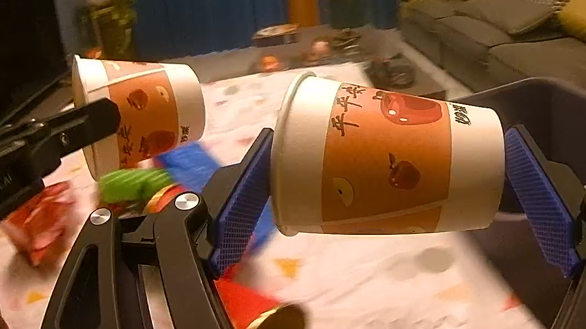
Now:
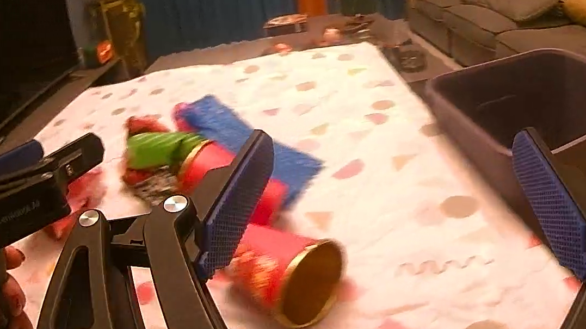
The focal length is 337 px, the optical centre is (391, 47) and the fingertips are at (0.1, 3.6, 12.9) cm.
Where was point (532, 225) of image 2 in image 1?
[511, 282]
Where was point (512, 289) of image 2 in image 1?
out of view
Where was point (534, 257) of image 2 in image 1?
[510, 320]
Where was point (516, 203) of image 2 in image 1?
[496, 256]
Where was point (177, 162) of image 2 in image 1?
[145, 201]
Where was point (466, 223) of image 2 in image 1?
[441, 278]
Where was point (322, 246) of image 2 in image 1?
[284, 308]
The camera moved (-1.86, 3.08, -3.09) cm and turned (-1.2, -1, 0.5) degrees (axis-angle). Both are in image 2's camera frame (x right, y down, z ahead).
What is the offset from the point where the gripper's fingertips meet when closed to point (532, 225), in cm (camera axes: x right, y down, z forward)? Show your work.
In image 1: (511, 282)
Lens distortion: too large to triangulate
Estimated depth ≈ 25.0 cm
Right of the camera ≈ 12.5 cm
Down from the camera ≈ 15.8 cm
From the fingertips = (right, down, depth) - fingertips = (12.5, 15.8, 25.0) - (0.1, 3.6, 12.9) = (12.4, 12.2, 12.1) cm
If I closed now, would that point be between the fingertips? no
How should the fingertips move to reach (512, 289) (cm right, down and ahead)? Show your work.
In image 1: out of view, so can't triangulate
Estimated depth ≈ 18.6 cm
Right of the camera ≈ 8.8 cm
Down from the camera ≈ 17.6 cm
From the fingertips = (right, down, depth) - fingertips = (8.8, 17.6, 18.6) - (0.1, 3.6, 12.9) = (8.7, 14.0, 5.7) cm
If I closed now, would that point be between the fingertips? no
